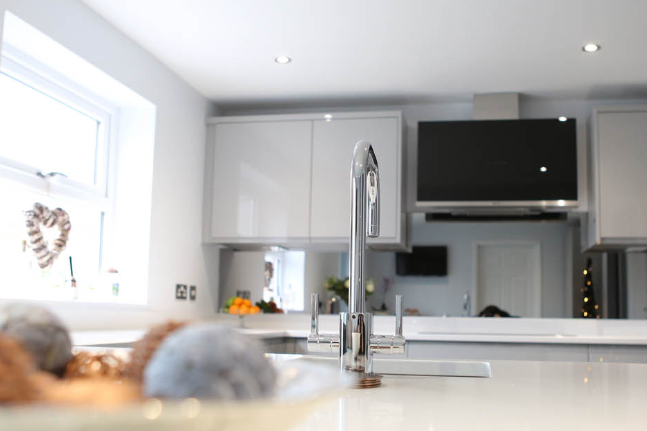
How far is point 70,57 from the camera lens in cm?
331

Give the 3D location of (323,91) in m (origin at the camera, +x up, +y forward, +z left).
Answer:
(0.79, 4.44, 0.00)

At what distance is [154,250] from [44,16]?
143 cm

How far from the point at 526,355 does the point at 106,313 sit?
2172mm

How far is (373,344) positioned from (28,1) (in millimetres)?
2502

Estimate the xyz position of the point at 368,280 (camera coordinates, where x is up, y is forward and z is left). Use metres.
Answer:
(-0.41, 4.29, -0.28)

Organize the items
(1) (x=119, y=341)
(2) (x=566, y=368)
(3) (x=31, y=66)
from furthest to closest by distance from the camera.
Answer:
(3) (x=31, y=66) > (1) (x=119, y=341) > (2) (x=566, y=368)

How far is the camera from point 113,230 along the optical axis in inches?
157

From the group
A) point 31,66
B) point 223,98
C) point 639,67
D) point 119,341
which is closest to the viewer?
point 119,341

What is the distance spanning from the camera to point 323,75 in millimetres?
4167

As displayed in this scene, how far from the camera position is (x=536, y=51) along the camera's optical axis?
3719 mm

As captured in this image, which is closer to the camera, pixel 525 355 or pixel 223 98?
pixel 525 355

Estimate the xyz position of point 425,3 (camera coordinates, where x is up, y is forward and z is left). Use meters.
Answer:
(0.99, 3.24, -0.48)

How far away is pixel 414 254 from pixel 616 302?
51.3 inches

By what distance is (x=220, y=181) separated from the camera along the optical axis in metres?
4.61

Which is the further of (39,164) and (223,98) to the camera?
(223,98)

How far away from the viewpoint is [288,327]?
15.1ft

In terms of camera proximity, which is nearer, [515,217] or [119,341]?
[119,341]

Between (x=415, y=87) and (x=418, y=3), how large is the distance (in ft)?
3.55

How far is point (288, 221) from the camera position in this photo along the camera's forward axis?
444 centimetres

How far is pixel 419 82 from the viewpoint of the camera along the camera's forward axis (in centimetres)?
422

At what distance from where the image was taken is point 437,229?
4527 millimetres

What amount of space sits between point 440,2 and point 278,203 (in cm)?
176
